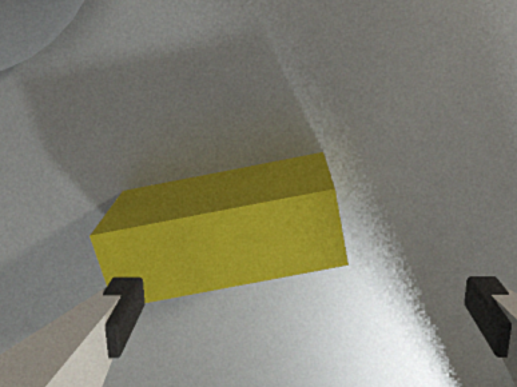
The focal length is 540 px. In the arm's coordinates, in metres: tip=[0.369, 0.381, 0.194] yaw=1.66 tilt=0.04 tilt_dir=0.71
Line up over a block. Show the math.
Block: at (225, 228)
Spot straight below the gripper: (287, 128)
Gap right in the image ≈ -0.027 m
Gap up in the image ≈ -0.030 m
Image right, in the arm's axes = (cos(yaw), sin(yaw)) = (cos(1.66), sin(1.66)) = (-0.089, 0.996)
Image up, in the arm's axes = (-sin(yaw), cos(yaw)) = (-0.996, -0.089)
Move = gap right · image right + gap up · image up = -0.027 · (-0.089, 0.996) + (-0.030) · (-0.996, -0.089) = (0.032, -0.024) m
New position = tip + move = (0.369, 0.381) + (0.032, -0.024) = (0.401, 0.357) m
Distance to move = √(0.032² + (-0.024)²) = 0.040 m
Lined up already (within 0.02 m)? 0.040 ≥ 0.02, so no
